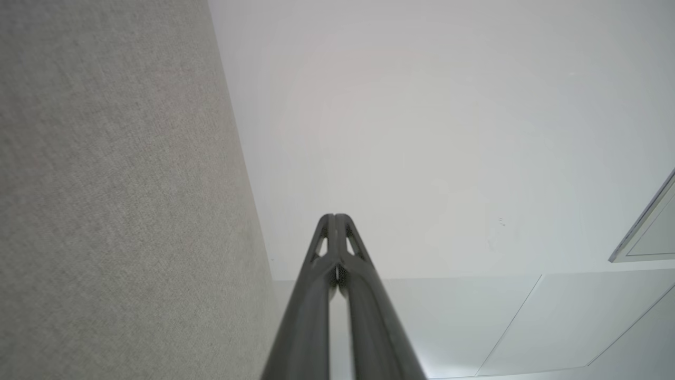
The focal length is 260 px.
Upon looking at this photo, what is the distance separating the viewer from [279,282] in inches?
34.61

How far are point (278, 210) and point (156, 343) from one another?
522 mm

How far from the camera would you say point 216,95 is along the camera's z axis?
32.9 cm

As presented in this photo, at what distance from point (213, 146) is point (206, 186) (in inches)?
2.05

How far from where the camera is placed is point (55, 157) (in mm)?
135

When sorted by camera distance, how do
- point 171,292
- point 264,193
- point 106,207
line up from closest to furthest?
point 106,207
point 171,292
point 264,193

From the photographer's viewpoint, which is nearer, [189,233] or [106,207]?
[106,207]

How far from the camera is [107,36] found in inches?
6.63

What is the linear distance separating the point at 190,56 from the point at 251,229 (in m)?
0.276

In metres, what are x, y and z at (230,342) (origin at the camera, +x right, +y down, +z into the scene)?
(-0.137, 0.211, 0.333)

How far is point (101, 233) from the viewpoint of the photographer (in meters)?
0.160

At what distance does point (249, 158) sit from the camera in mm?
639

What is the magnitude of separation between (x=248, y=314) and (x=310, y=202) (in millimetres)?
340

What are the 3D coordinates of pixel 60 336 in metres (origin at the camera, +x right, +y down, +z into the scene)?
(-0.151, 0.086, 0.132)

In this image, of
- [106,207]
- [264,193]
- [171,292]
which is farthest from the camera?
[264,193]

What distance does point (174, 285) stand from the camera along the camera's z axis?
22.8 cm

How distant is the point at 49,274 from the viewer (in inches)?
5.10

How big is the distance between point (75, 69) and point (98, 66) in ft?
0.057

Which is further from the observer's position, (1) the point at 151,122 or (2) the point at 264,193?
(2) the point at 264,193

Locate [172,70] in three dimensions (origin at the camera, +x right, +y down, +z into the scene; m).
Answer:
(-0.150, -0.101, 0.237)

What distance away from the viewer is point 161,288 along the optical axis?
0.212m

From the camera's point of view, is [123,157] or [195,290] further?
[195,290]

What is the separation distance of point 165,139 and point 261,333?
1.300 feet
